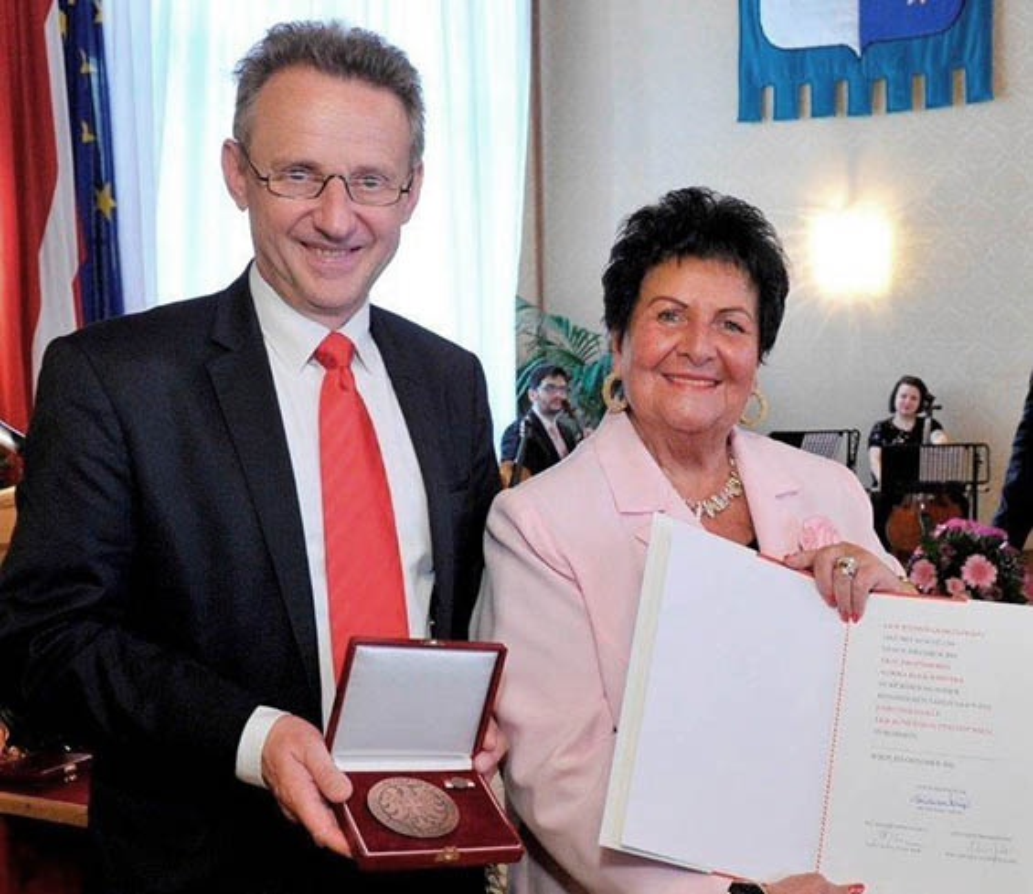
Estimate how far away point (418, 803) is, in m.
1.406
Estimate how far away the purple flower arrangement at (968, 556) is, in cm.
394.7
